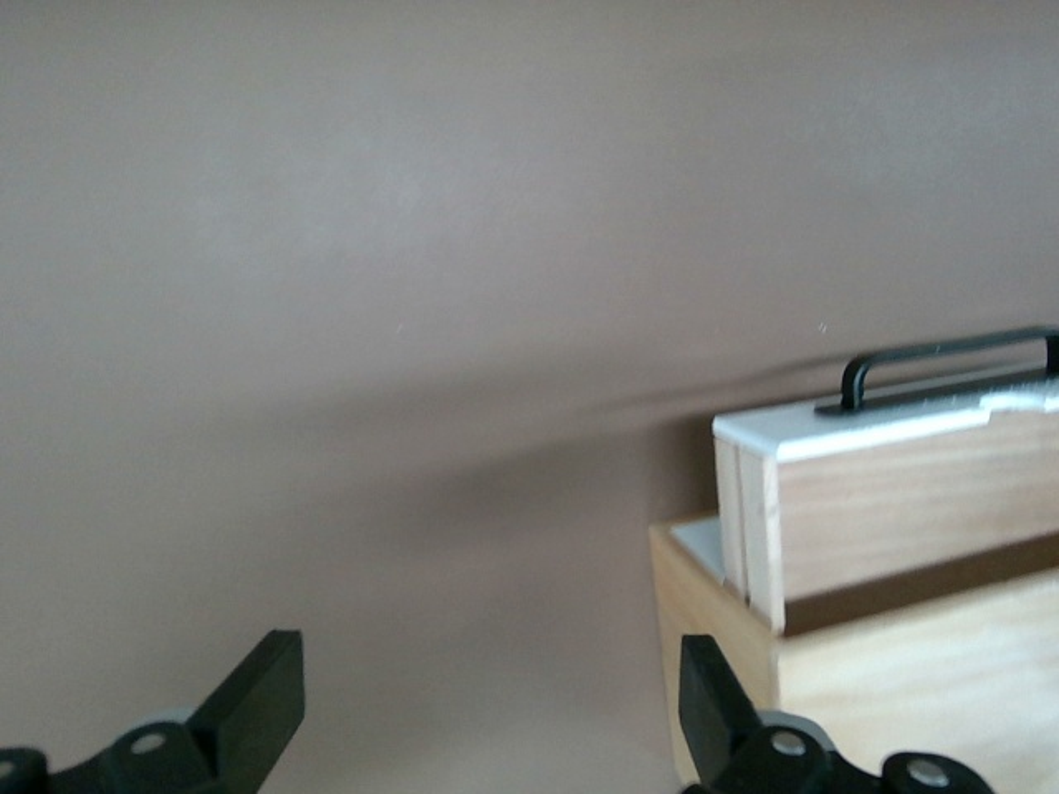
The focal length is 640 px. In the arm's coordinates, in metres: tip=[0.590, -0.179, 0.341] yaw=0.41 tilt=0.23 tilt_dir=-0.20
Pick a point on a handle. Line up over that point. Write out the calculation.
Handle: at (943, 348)
Spot straight below the gripper: (436, 390)
Offset right in the picture ≈ 0.326 m
Offset up in the picture ≈ 0.037 m
Picture right, in the arm's axes = (cos(yaw), sin(yaw)) = (cos(0.41), sin(0.41)) = (0.917, 0.399)
Picture up, in the arm's axes = (-sin(yaw), cos(yaw)) = (-0.399, 0.917)
Move = offset right × picture right + offset up × picture up = 0.326 × (0.917, 0.399) + 0.037 × (-0.399, 0.917) = (0.284, 0.164) m
Target = tip + move = (0.590, -0.179) + (0.284, 0.164) = (0.874, -0.015) m
Distance to move = √(0.284² + 0.164²) = 0.328 m
Lined up already (within 0.02 m)? 0.328 ≥ 0.02, so no
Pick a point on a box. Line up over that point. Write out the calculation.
Box: at (876, 697)
Spot straight below the gripper: (436, 390)
Offset right in the picture ≈ 0.247 m
Offset up in the picture ≈ -0.164 m
Picture right, in the arm's axes = (cos(yaw), sin(yaw)) = (cos(0.41), sin(0.41)) = (0.917, 0.399)
Picture up, in the arm's axes = (-sin(yaw), cos(yaw)) = (-0.399, 0.917)
Move = offset right × picture right + offset up × picture up = 0.247 × (0.917, 0.399) + (-0.164) × (-0.399, 0.917) = (0.292, -0.052) m
Target = tip + move = (0.590, -0.179) + (0.292, -0.052) = (0.882, -0.231) m
Distance to move = √(0.292² + (-0.052)²) = 0.297 m
Lined up already (within 0.02 m)? 0.297 ≥ 0.02, so no
